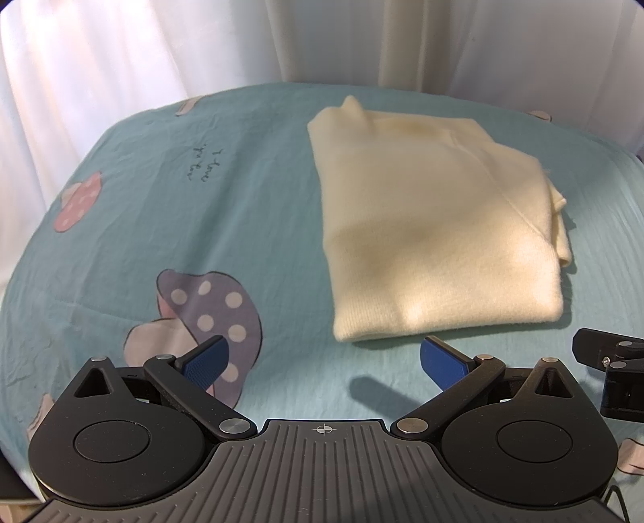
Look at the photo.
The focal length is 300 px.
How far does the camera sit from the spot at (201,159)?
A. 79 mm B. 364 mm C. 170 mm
B
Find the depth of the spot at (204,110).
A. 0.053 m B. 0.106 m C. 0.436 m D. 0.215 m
C
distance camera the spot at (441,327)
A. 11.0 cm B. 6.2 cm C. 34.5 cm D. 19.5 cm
D
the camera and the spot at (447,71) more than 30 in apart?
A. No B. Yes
A
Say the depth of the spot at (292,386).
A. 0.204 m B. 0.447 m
A
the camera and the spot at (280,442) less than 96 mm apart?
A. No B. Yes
B
